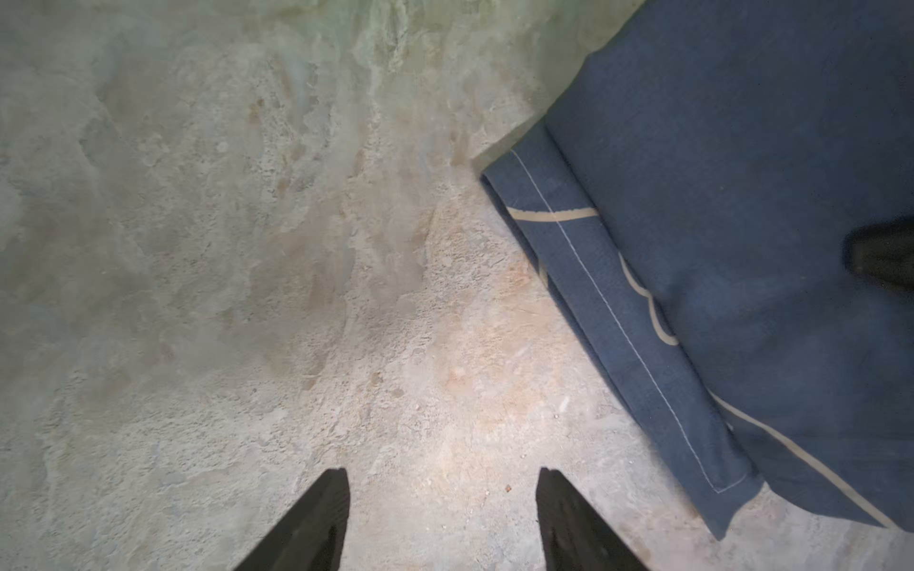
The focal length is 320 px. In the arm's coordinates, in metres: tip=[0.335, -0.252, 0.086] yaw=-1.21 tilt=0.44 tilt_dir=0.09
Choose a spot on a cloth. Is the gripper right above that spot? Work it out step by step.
Cloth: pixel (687, 189)
Going straight down, the gripper lands at: (434, 388)
Offset right in the picture ≈ 0.098 m
Offset up in the picture ≈ 0.085 m
Picture right, in the arm's axes = (cos(yaw), sin(yaw)) = (cos(-1.21), sin(-1.21)) = (0.353, -0.936)
Picture up, in the arm's axes = (-sin(yaw), cos(yaw)) = (0.936, 0.353)
Move = offset right * picture right + offset up * picture up = 0.098 * (0.353, -0.936) + 0.085 * (0.936, 0.353) = (0.114, -0.062) m
Target = tip + move = (0.335, -0.252) + (0.114, -0.062) = (0.449, -0.314) m
Distance to move = sqrt(0.114^2 + (-0.062)^2) = 0.130 m
Lined up (within 0.02 m)? 0.130 >= 0.02, so no
